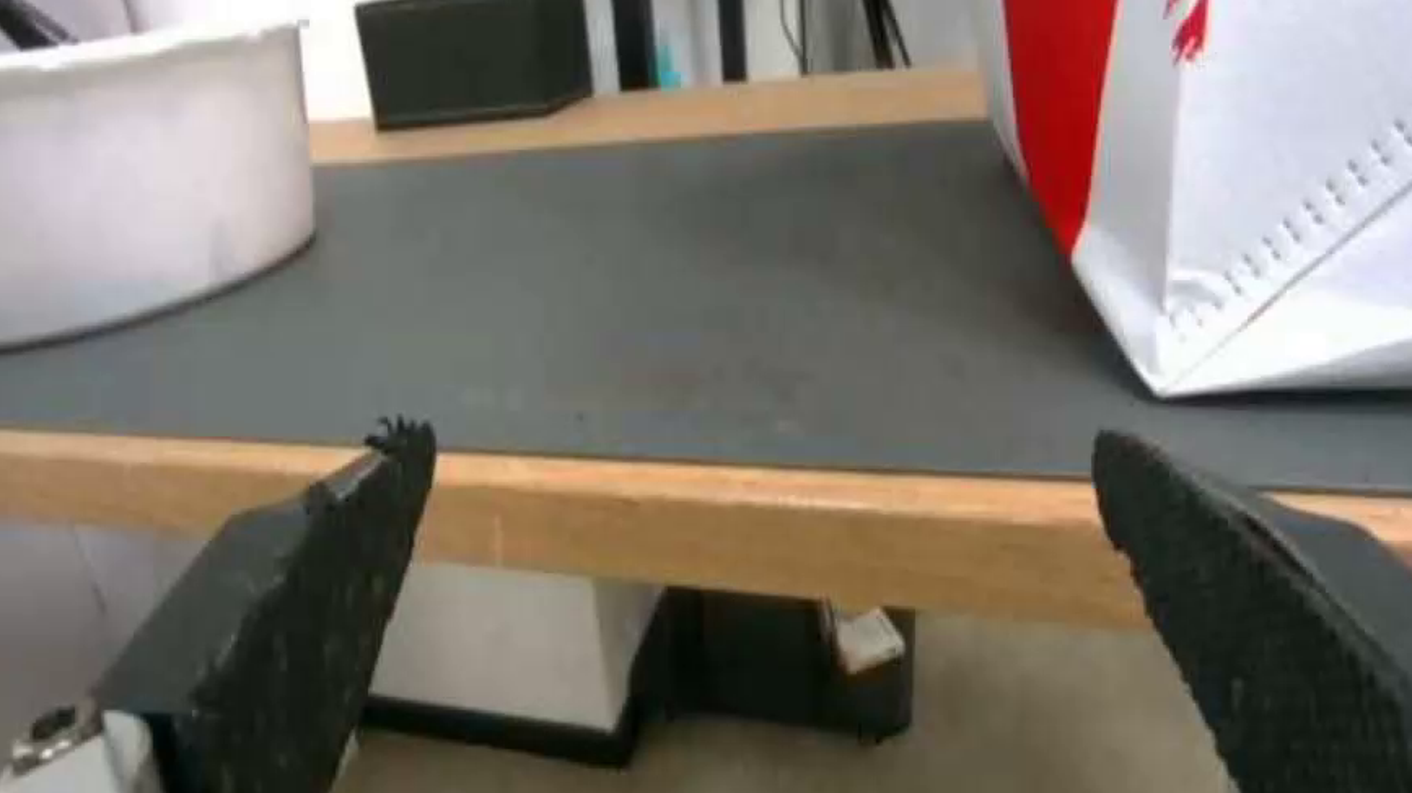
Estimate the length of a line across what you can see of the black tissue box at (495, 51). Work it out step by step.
True size ≈ 23.0 cm
Edges: (365, 67), (587, 40)
Size in pixels = √((587 - 365)² + (67 - 40)²) = 224 px
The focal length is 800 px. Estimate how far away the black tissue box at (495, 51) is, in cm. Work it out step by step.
Depth = focal length × true size / size in pixels = 800 × 23.0 / 224 = 82.1 cm
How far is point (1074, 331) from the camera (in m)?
0.287
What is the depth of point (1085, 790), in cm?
111.1
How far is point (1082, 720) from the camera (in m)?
1.203
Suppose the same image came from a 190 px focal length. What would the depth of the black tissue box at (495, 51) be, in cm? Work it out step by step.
Depth = focal length × true size / size in pixels = 190 × 23.0 / 224 = 19.5 cm
